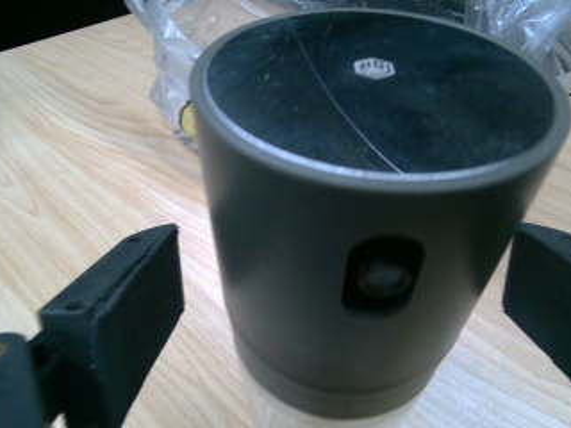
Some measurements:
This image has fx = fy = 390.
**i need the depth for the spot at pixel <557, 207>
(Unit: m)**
0.300 m

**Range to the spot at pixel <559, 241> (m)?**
0.079 m

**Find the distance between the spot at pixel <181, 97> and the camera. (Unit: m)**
0.324 m

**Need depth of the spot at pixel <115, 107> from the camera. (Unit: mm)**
409 mm

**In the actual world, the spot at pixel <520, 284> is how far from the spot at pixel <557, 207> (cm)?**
27.0 cm

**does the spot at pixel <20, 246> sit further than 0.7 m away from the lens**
nope

